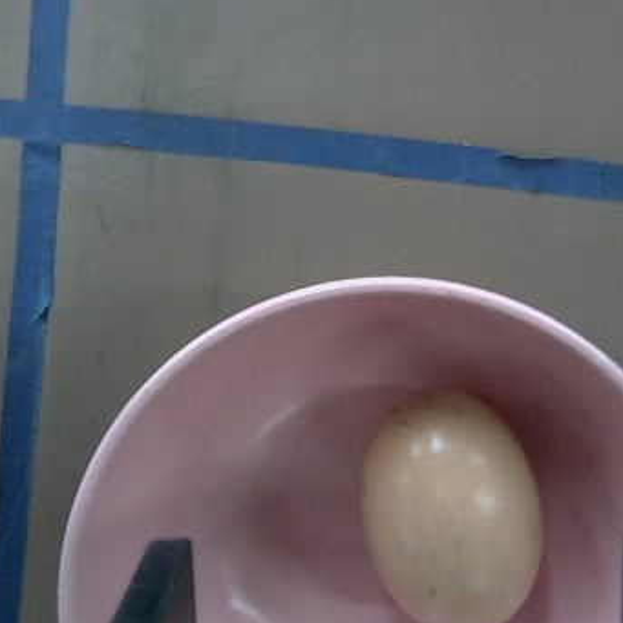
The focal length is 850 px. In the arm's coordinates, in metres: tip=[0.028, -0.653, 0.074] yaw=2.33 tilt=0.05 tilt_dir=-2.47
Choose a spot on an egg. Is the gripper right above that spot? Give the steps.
Egg: pixel (454, 512)
Going straight down, the gripper lands at: (392, 508)
Gap right in the image ≈ 0.013 m
Gap up in the image ≈ 0.000 m
Image right, in the arm's axes = (cos(yaw), sin(yaw)) = (cos(2.33), sin(2.33)) = (-0.688, 0.725)
Image up, in the arm's axes = (-sin(yaw), cos(yaw)) = (-0.725, -0.688)
Move = gap right × image right + gap up × image up = 0.013 × (-0.688, 0.725) + 0.000 × (-0.725, -0.688) = (-0.009, 0.009) m
New position = tip + move = (0.028, -0.653) + (-0.009, 0.009) = (0.019, -0.644) m
Length of the move = √((-0.009)² + 0.009²) = 0.013 m
Lined up (within 0.02 m)? 0.013 < 0.02, so yes
